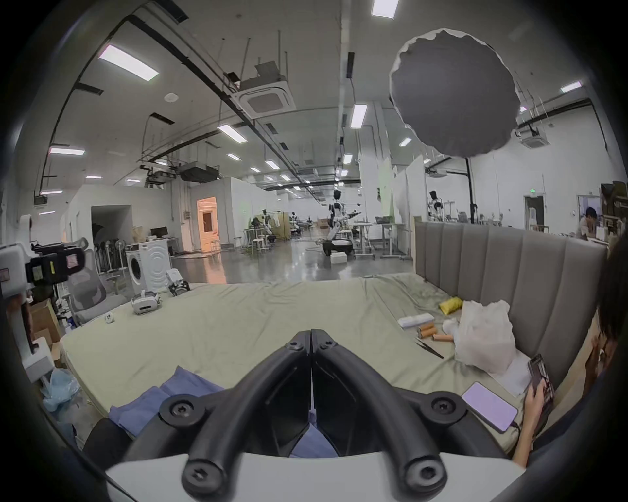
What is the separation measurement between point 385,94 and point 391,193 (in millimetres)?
4183

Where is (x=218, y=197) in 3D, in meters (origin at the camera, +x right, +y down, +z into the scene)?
(-3.915, -2.224, 6.783)

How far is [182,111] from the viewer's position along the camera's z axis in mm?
4001

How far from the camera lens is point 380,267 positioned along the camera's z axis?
311.2 centimetres

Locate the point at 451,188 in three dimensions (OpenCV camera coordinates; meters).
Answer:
(7.042, -3.228, 7.529)

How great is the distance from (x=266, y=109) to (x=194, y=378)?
423.6 centimetres

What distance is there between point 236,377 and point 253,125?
545.9 centimetres

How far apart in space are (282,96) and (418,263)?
3576mm

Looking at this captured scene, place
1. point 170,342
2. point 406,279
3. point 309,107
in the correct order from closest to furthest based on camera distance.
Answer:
point 170,342 < point 406,279 < point 309,107

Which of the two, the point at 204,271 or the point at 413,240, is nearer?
the point at 413,240

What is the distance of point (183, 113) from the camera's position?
4162 mm

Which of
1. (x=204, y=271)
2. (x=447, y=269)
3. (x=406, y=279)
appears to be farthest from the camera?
(x=204, y=271)

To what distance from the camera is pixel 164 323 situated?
66.2 centimetres

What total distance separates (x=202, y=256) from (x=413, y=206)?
6545 mm

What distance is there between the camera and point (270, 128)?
6.599 metres

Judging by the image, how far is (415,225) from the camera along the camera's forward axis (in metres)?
1.090

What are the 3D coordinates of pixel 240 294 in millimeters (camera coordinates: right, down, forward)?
(-444, 263, 1052)

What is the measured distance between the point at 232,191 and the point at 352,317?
23.985ft

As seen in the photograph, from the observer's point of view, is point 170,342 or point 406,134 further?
point 406,134

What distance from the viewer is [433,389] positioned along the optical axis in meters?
0.305

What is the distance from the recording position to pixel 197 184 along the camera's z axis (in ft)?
22.369

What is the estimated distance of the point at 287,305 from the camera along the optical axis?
885mm

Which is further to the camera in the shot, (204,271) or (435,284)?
(204,271)
